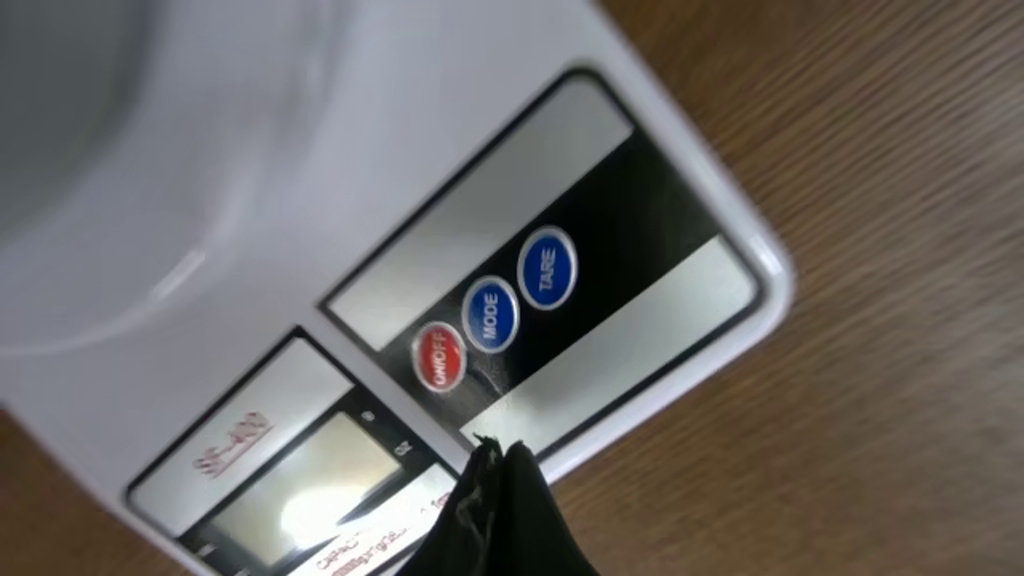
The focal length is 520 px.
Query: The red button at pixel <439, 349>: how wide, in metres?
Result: 0.010
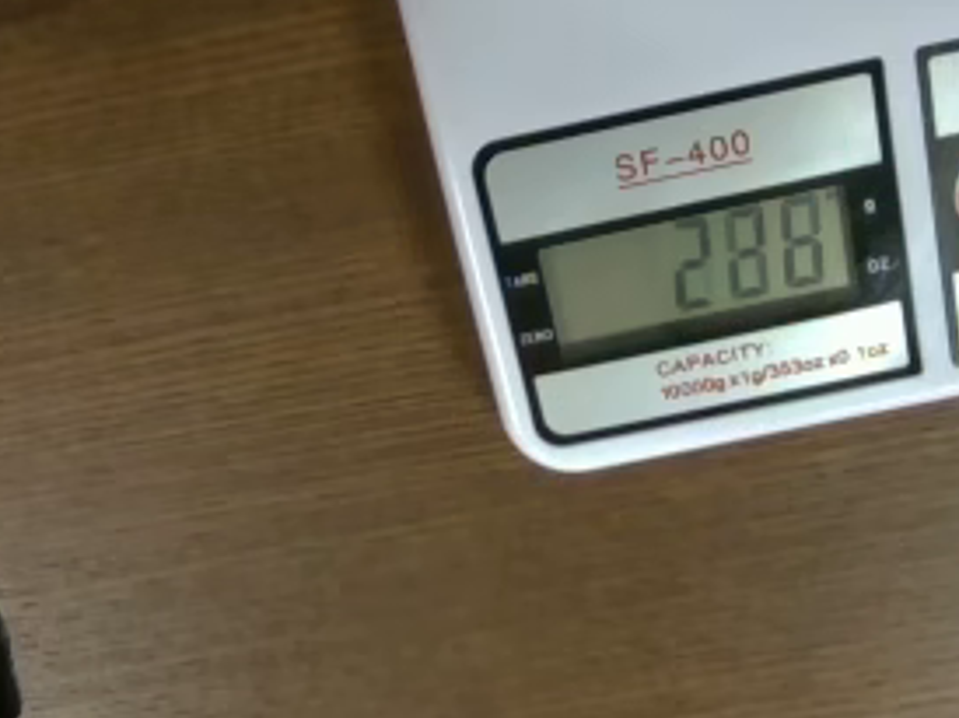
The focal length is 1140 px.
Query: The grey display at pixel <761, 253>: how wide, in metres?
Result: 0.017
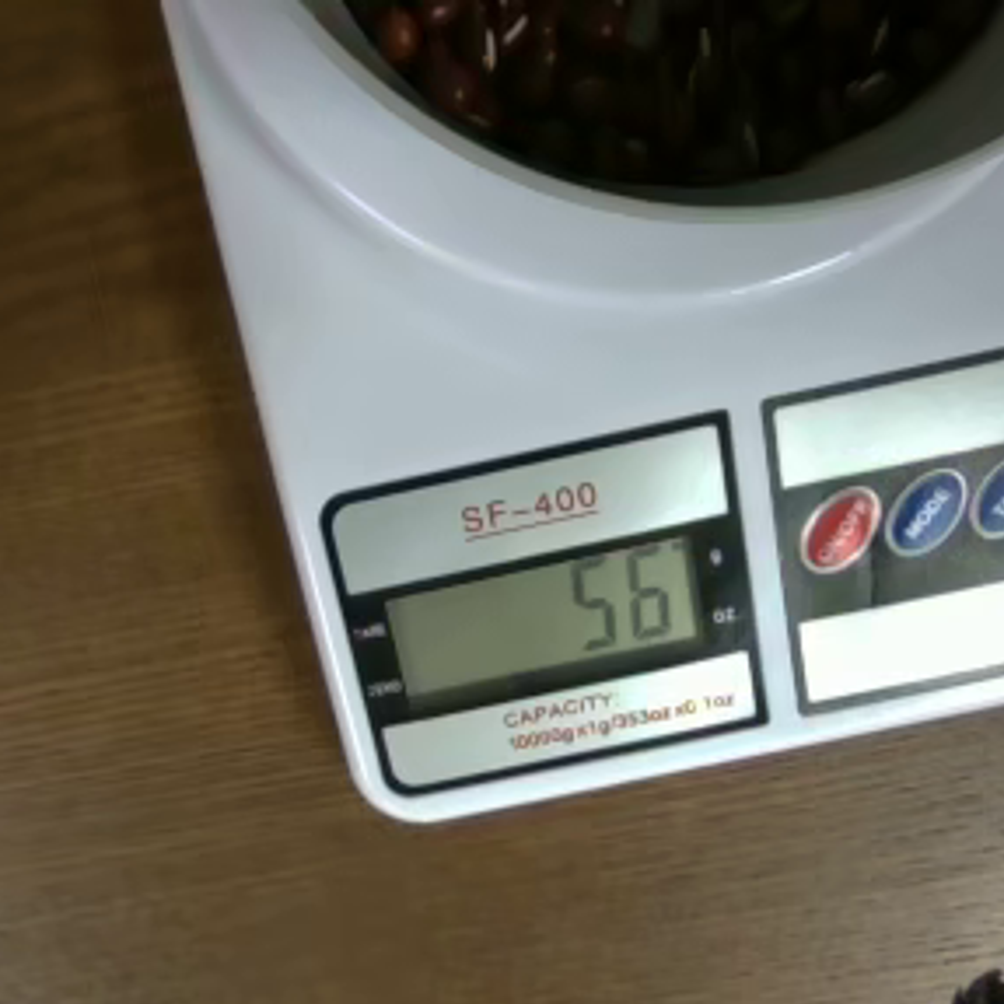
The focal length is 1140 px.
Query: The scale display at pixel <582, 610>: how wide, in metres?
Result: 0.018
